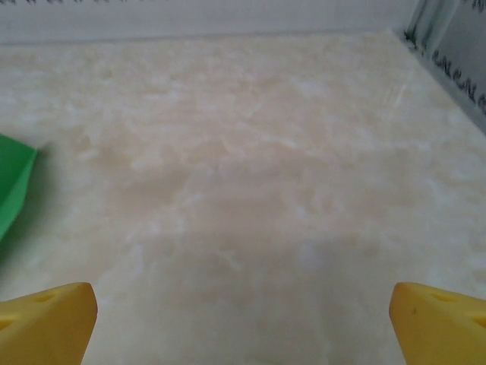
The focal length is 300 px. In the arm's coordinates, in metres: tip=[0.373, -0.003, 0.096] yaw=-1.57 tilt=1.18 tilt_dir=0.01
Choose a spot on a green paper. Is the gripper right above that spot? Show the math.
Green paper: pixel (17, 156)
Where the gripper would land: (248, 360)
Offset right in the image ≈ -0.187 m
Offset up in the image ≈ 0.144 m
Image right, in the arm's axes = (cos(yaw), sin(yaw)) = (cos(-1.57), sin(-1.57)) = (0.001, -1.000)
Image up, in the arm's axes = (-sin(yaw), cos(yaw)) = (1.000, 0.001)
Move = offset right * image right + offset up * image up = -0.187 * (0.001, -1.000) + 0.144 * (1.000, 0.001) = (0.144, 0.187) m
Goal = tip + move = (0.373, -0.003) + (0.144, 0.187) = (0.517, 0.184) m
Distance to move = sqrt(0.144^2 + 0.187^2) = 0.236 m
Lined up (within 0.02 m)? 0.236 >= 0.02, so no
